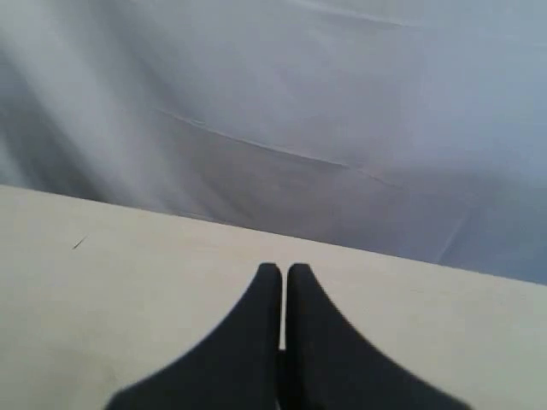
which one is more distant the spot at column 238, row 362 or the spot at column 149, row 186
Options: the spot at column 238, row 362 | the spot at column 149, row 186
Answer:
the spot at column 149, row 186
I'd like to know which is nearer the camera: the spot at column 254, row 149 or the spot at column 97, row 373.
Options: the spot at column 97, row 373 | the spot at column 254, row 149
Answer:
the spot at column 97, row 373
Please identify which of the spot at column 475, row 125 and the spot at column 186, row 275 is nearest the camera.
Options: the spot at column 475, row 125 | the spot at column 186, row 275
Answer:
the spot at column 186, row 275
